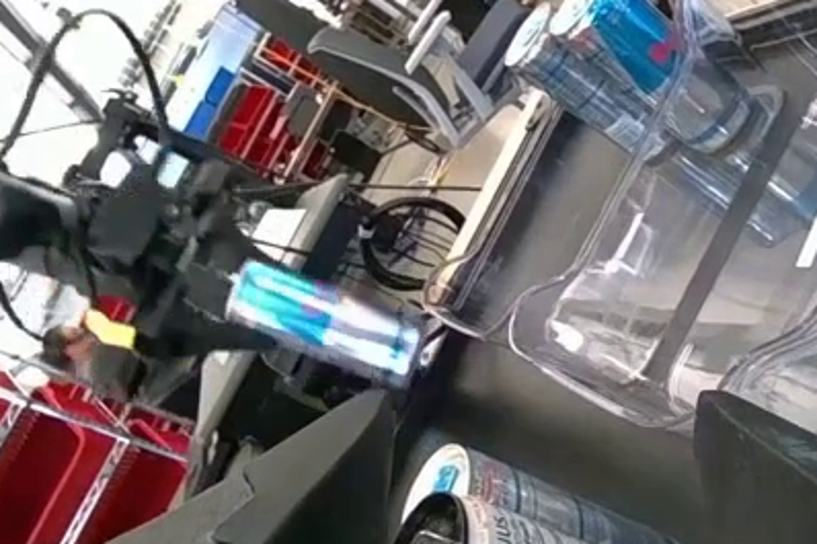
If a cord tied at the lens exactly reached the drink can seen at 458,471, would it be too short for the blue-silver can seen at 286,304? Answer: yes
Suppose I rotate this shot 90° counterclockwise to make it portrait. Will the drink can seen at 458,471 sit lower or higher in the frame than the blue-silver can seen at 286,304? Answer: higher
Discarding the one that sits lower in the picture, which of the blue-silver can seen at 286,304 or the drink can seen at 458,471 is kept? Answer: the blue-silver can
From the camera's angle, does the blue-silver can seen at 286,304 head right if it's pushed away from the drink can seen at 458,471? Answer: no
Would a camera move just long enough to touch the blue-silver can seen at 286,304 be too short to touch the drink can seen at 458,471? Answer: no
